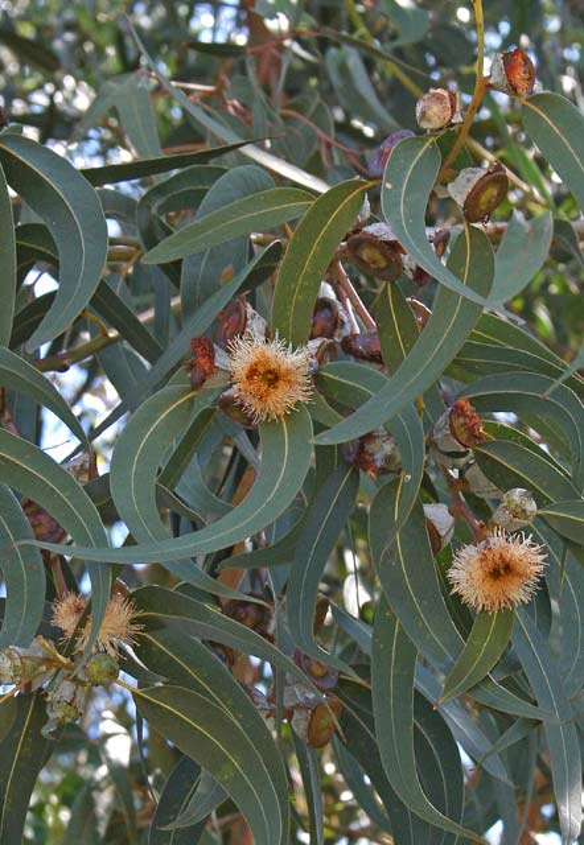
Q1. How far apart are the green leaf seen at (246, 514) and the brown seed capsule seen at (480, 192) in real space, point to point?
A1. Around 155 mm.

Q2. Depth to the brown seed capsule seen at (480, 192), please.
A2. Around 772 mm.

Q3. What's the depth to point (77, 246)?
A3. Around 786 mm.

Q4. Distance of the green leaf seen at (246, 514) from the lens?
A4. Around 704 mm.

